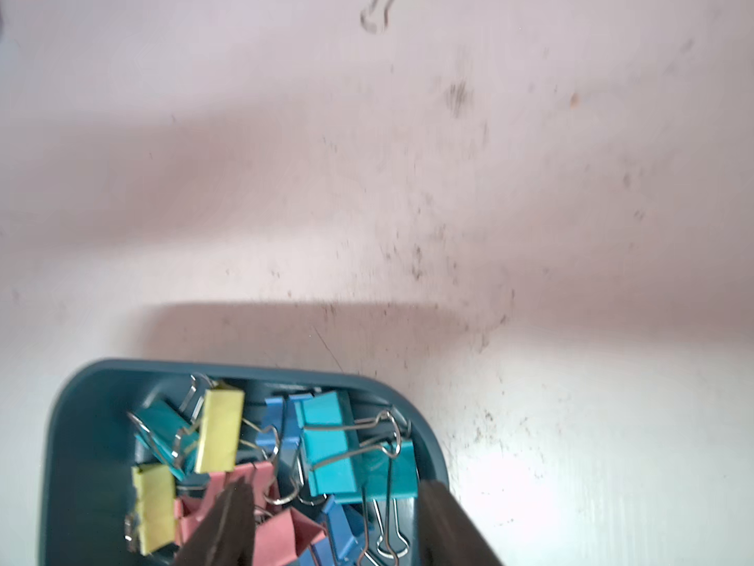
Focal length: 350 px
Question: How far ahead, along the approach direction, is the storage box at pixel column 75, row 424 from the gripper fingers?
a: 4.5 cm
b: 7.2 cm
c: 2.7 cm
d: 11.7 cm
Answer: d

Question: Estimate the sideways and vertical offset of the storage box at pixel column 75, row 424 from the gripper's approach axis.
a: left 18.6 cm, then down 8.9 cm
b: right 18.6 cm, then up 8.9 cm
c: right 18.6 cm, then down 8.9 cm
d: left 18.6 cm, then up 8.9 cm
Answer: a

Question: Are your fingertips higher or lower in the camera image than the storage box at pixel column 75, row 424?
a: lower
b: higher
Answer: a

